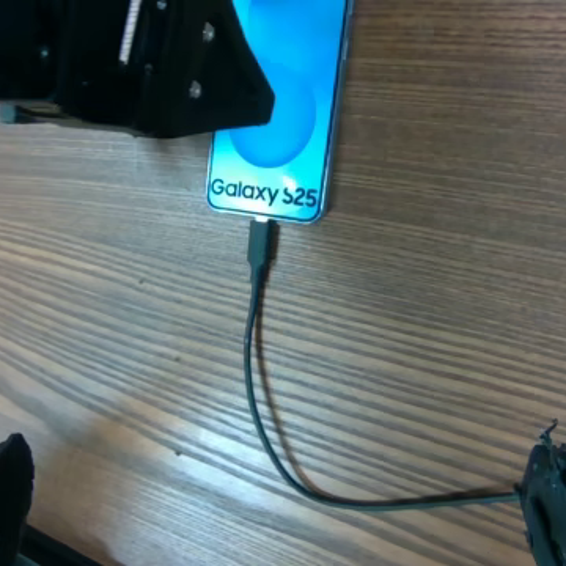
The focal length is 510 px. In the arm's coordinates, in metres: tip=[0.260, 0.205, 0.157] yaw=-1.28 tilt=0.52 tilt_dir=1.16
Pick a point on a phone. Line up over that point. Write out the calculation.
Phone: at (271, 159)
Where the gripper would land: (419, 321)
Gap right in the picture ~ -0.075 m
Gap up in the picture ~ 0.080 m
Picture right, in the arm's axes = (cos(yaw), sin(yaw)) = (cos(-1.28), sin(-1.28)) = (0.287, -0.958)
Picture up, in the arm's axes = (-sin(yaw), cos(yaw)) = (0.958, 0.287)
Move = gap right * picture right + gap up * picture up = -0.075 * (0.287, -0.958) + 0.080 * (0.958, 0.287) = (0.055, 0.095) m
Target = tip + move = (0.260, 0.205) + (0.055, 0.095) = (0.315, 0.300) m
Distance to move = sqrt(0.055**2 + 0.095**2) = 0.110 m
Lined up before moving (within 0.02 m)? 0.110 >= 0.02, so no
